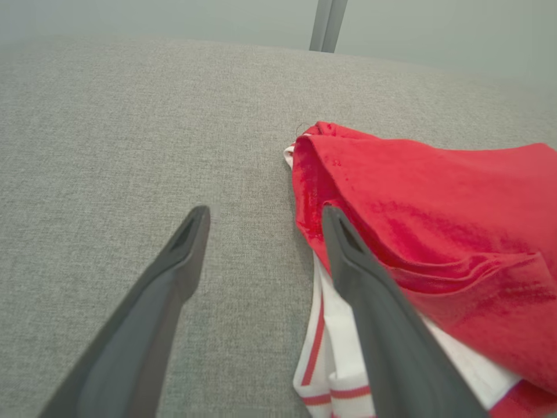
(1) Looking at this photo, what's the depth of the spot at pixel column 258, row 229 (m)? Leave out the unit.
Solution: 0.171
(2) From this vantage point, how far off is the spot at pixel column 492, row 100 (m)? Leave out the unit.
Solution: 0.336
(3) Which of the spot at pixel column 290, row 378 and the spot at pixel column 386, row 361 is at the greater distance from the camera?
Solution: spot at pixel column 290, row 378
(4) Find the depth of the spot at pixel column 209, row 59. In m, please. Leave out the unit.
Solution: 0.322
